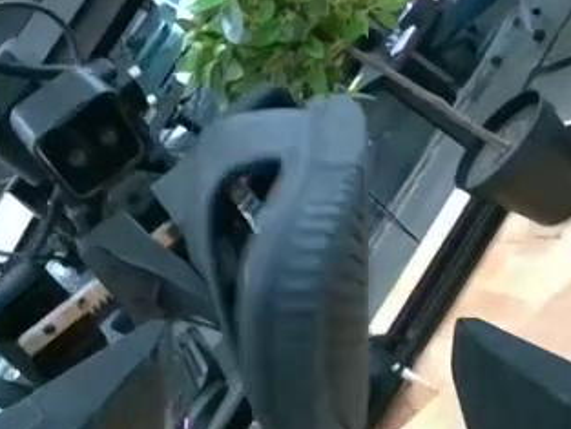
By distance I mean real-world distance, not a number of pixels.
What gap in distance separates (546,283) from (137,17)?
3.769 meters

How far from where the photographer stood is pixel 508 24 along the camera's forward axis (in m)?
3.719

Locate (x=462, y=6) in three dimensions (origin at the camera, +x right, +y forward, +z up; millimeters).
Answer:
(1052, 3631, 1240)

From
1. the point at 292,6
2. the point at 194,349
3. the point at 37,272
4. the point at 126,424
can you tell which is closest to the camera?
the point at 126,424

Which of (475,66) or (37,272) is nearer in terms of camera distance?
(37,272)

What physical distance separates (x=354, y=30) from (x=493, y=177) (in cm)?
19.6

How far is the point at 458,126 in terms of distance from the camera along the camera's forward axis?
632 mm

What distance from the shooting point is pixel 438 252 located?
78.6 cm

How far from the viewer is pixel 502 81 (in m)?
3.637

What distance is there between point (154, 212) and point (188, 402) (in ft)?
3.361

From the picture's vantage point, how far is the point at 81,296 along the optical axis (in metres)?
0.277

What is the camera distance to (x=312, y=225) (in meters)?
0.143

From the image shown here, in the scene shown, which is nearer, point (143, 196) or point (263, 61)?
point (143, 196)

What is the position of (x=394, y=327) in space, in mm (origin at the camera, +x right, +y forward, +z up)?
(142, 772, -148)

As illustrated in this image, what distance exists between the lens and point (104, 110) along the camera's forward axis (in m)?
0.282

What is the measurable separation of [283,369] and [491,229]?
0.647m

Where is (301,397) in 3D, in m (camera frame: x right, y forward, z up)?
(0.004, 0.142, -0.044)

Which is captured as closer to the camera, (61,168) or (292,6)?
(61,168)

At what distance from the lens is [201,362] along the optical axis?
1327 mm

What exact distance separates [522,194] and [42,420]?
0.591 meters

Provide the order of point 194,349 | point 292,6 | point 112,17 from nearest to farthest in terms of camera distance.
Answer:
point 292,6 < point 194,349 < point 112,17

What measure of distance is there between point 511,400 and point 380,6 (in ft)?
1.802

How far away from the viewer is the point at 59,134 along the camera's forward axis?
27.1 cm
